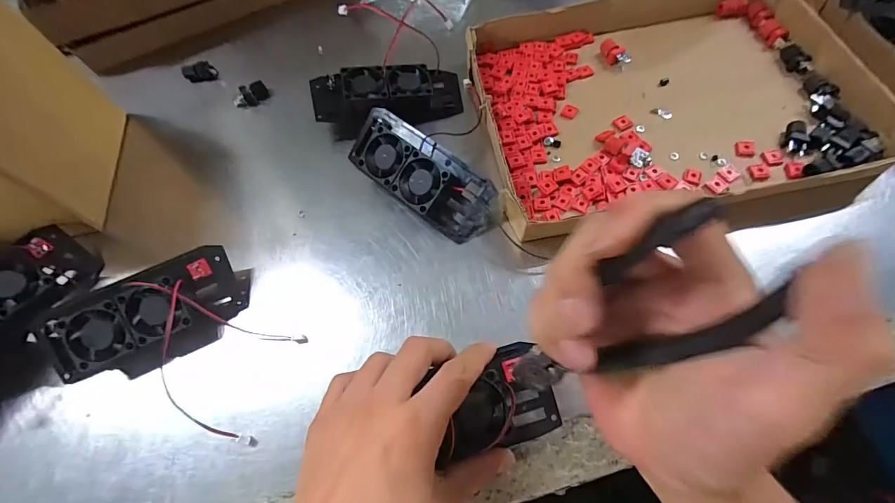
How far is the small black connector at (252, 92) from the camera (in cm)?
41.5
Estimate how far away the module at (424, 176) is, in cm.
33.8
